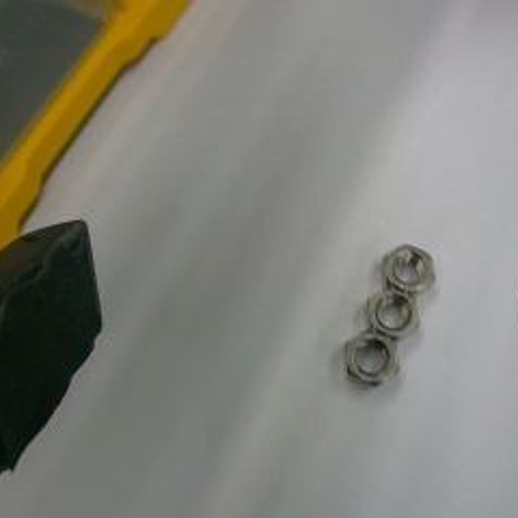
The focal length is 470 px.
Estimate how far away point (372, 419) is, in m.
0.194
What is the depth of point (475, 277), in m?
0.215
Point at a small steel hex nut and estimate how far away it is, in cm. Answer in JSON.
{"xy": [367, 339], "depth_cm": 19.9}
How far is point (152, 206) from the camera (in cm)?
23.6
